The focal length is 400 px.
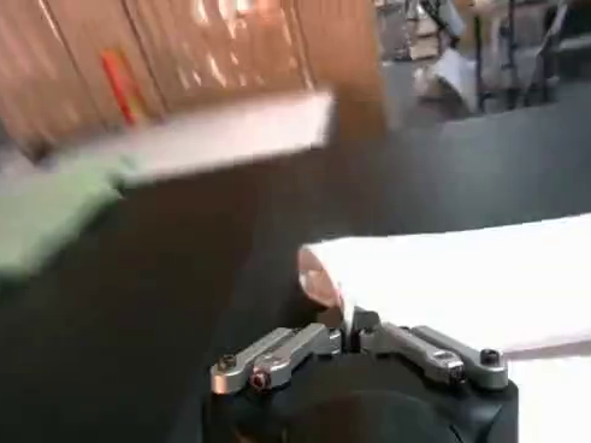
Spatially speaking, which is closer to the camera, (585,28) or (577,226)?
(577,226)

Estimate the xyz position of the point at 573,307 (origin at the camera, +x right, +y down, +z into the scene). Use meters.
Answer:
(0.171, 0.053, 0.230)

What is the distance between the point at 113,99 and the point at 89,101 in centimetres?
9.7

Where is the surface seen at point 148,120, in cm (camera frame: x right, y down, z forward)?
(-47.8, -33.0, 134.2)

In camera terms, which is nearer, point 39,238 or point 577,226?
point 577,226

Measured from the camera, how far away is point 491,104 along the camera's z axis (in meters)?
3.233

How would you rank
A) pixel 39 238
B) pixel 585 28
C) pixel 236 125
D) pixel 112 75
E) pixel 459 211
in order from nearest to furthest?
pixel 459 211
pixel 39 238
pixel 236 125
pixel 112 75
pixel 585 28

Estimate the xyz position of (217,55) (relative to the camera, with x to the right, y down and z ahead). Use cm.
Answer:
(-24.1, -51.7, 126.1)

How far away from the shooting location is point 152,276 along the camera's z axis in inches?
16.38

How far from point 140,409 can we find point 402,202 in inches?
11.50

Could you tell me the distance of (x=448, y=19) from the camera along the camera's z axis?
3.458m

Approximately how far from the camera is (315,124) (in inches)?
30.76

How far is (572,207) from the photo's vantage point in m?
0.318

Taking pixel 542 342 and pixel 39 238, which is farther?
pixel 39 238

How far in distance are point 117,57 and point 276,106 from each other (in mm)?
571

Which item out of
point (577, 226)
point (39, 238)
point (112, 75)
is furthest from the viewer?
point (112, 75)

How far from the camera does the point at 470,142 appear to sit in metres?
0.495

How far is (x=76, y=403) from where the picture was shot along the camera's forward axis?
0.938 feet

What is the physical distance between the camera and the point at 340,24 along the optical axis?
103.9 cm

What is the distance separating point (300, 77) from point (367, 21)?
31.2 centimetres

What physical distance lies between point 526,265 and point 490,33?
3.590m

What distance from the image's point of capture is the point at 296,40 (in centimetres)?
117.1

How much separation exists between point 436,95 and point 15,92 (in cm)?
343.0
